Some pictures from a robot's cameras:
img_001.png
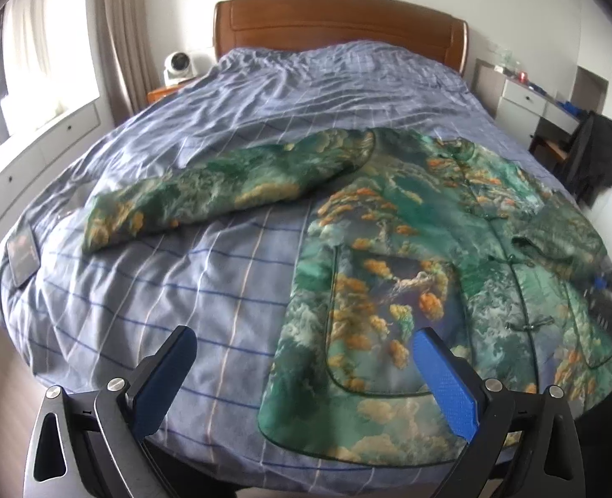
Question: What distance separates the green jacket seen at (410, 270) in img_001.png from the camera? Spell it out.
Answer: Two hundred fifty-four millimetres

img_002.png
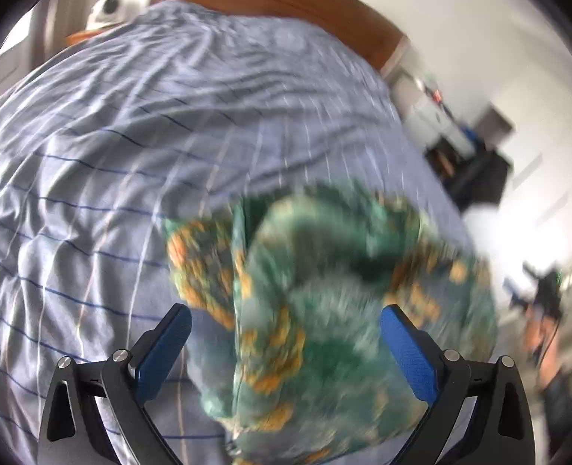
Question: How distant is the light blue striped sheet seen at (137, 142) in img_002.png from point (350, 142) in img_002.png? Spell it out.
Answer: Four hundred fifty millimetres

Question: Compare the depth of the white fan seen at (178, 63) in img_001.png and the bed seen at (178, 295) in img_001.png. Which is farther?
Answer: The white fan

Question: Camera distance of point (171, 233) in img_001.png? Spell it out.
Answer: Three hundred twenty-three millimetres

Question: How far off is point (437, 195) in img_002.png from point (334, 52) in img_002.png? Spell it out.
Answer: One thousand twenty-five millimetres

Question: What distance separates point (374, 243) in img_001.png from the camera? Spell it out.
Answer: Two hundred eighty millimetres

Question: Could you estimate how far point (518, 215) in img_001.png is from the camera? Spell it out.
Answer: Three hundred thirty-nine millimetres

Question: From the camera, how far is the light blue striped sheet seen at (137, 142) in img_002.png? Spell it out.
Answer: Two hundred twenty-seven millimetres

